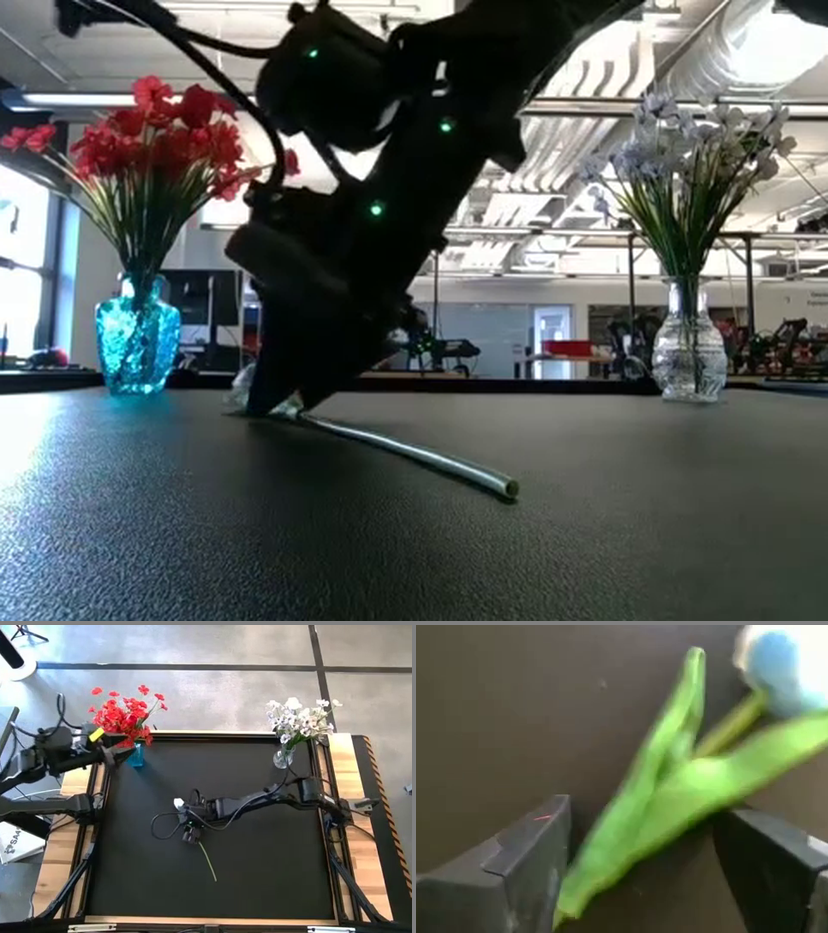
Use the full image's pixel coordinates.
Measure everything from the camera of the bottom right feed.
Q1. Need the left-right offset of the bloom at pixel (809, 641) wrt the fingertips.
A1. 4.3 centimeters right or so.

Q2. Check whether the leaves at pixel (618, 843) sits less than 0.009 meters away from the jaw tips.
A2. no

